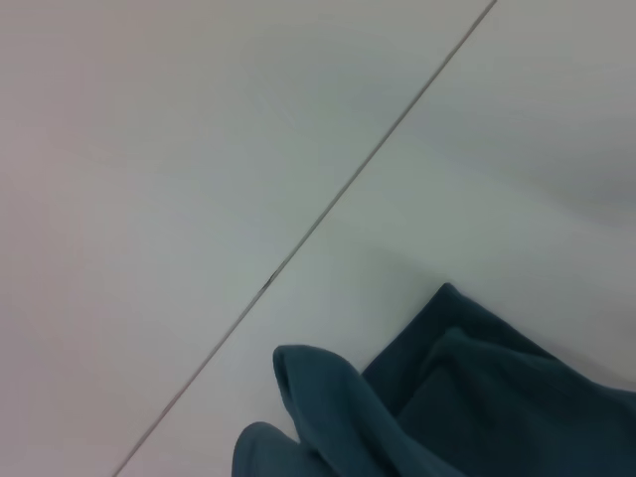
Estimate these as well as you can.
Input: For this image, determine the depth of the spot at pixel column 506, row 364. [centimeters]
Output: Around 36.5 centimetres.
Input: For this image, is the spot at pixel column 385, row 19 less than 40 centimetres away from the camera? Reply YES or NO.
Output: NO.
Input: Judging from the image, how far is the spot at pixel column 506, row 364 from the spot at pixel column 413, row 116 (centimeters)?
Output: Around 21.5 centimetres.
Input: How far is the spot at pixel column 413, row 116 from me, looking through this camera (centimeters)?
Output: Around 48.6 centimetres.
